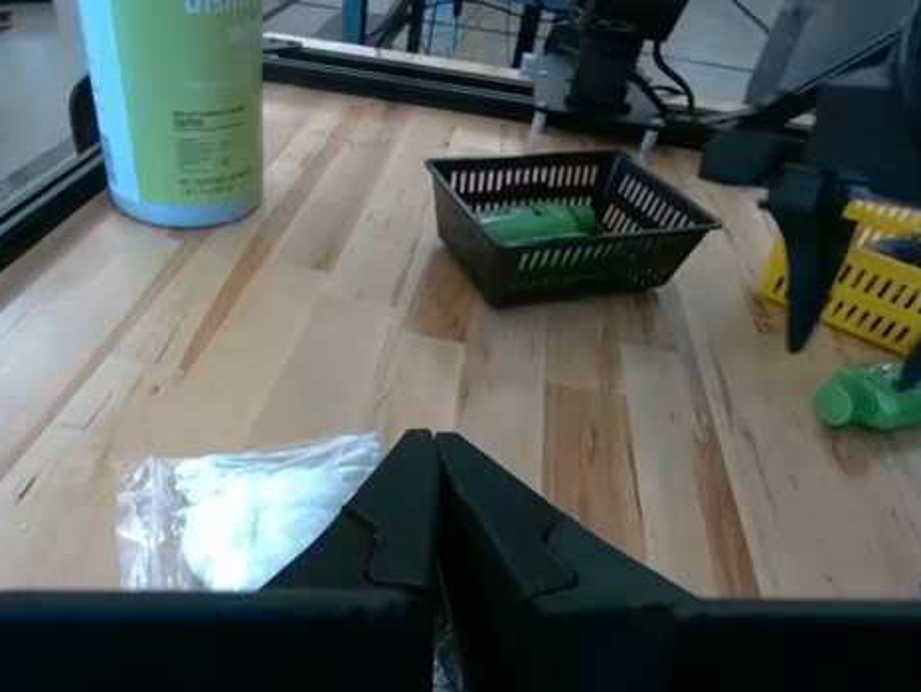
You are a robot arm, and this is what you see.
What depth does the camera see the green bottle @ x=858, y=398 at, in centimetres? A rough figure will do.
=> Estimated at 32 centimetres.
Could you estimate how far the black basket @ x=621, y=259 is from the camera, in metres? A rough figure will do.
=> Somewhere near 0.39 metres.
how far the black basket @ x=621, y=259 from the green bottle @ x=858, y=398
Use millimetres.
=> Best guess: 141 millimetres.
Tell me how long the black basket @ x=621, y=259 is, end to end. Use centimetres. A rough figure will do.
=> 17 centimetres, roughly.
